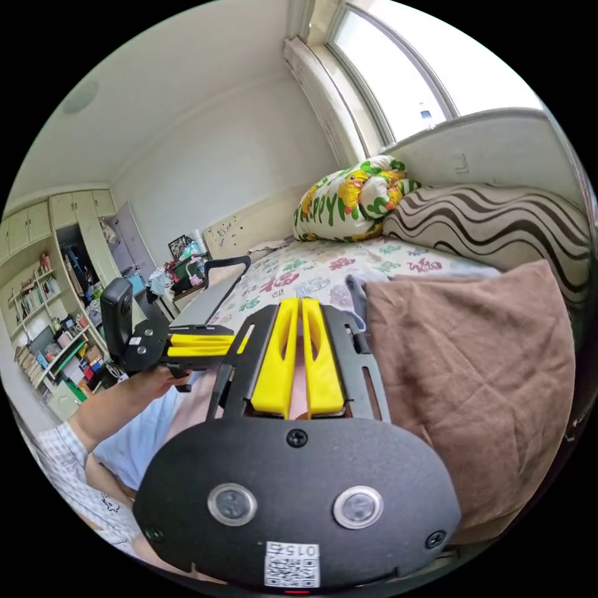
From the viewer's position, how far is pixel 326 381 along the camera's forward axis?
2.62 inches

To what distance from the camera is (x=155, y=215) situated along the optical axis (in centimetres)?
195.2

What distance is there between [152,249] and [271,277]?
8.467 feet

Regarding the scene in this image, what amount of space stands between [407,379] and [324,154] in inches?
97.73

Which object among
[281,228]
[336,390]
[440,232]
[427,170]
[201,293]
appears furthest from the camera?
[281,228]

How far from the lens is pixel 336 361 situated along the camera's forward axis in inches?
2.96

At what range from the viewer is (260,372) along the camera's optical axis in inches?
2.80

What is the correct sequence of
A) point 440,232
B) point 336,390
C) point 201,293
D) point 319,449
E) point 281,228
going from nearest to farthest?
point 319,449, point 336,390, point 440,232, point 201,293, point 281,228

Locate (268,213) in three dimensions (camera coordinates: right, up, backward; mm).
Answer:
(-392, 1107, -2037)

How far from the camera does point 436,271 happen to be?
454mm

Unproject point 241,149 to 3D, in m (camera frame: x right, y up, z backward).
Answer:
(-0.755, 1.961, -1.694)

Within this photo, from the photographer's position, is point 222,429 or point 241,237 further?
point 241,237

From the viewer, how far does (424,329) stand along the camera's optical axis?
0.169 metres

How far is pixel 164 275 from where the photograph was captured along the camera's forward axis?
1.949 m

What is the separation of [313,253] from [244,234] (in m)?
1.368

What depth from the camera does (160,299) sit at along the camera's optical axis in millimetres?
1990

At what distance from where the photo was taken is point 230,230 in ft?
6.924

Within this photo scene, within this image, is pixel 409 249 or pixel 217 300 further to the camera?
pixel 217 300

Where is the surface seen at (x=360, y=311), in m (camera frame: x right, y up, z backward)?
(0.093, -0.014, -0.260)

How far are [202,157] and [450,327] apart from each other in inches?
114.60

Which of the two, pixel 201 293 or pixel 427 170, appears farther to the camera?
pixel 201 293

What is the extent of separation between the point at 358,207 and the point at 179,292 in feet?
7.476

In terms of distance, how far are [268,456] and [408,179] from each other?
126.9 centimetres
